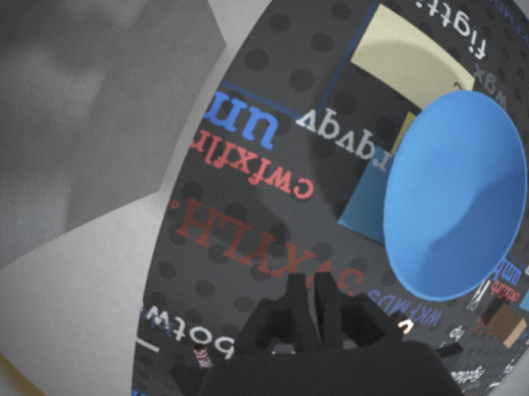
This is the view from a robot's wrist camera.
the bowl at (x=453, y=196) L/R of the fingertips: right
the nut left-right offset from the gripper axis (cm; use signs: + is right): +8.7
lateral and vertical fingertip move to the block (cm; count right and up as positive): [+25.6, -10.8]
